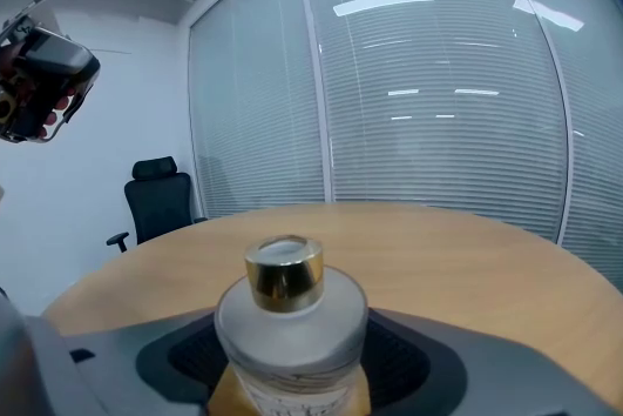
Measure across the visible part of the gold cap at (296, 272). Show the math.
Actual size ≈ 3.0 cm
Opposite edges: (247, 279), (323, 269)
Size in the image = √((323 − 247)² + (279 − 269)²) = 77 px
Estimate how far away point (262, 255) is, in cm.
6.6
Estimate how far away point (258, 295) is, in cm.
6.6
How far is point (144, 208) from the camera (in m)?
1.10
